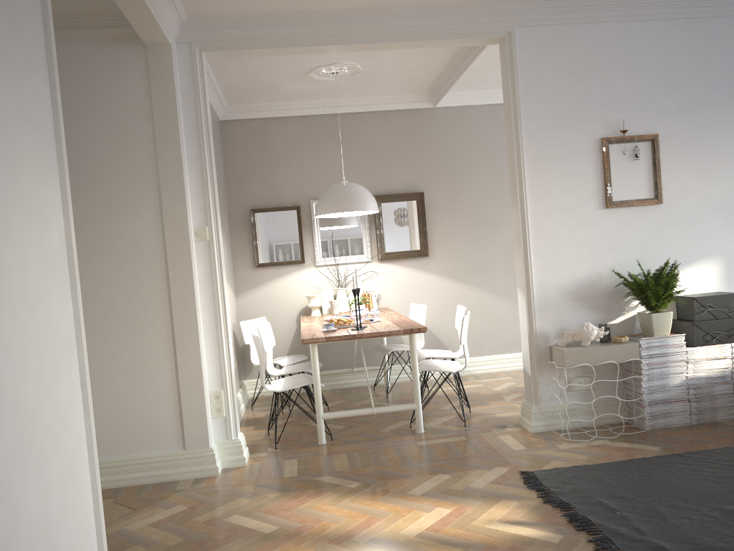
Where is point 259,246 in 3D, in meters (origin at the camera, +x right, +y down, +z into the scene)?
(-1.04, -0.38, 6.12)

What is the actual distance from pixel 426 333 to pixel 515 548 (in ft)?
12.3

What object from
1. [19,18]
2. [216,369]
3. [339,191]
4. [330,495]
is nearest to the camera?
[19,18]

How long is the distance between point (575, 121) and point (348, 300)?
2.77 meters

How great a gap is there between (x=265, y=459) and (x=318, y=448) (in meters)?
0.37

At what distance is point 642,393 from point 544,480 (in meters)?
1.09

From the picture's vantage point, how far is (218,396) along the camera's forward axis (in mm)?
4005

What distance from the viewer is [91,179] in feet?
12.4

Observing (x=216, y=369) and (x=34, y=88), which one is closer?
(x=34, y=88)

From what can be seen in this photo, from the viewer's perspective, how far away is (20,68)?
159cm

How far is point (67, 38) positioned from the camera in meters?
3.73

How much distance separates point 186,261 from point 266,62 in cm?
184

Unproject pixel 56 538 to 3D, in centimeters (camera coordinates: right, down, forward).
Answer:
(-76, 62, 156)

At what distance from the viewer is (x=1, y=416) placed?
134cm

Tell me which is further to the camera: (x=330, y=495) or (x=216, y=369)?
(x=216, y=369)

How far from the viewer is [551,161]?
421cm

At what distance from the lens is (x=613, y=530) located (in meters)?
2.69

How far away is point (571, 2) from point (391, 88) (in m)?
2.08

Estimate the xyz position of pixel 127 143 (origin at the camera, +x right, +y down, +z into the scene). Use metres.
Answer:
(-1.43, -0.85, 3.80)

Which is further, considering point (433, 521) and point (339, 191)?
point (339, 191)

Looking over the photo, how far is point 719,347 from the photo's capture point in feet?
13.4

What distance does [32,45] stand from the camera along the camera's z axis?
1684 mm

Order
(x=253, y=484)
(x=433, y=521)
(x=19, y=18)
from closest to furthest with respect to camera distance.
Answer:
(x=19, y=18) < (x=433, y=521) < (x=253, y=484)
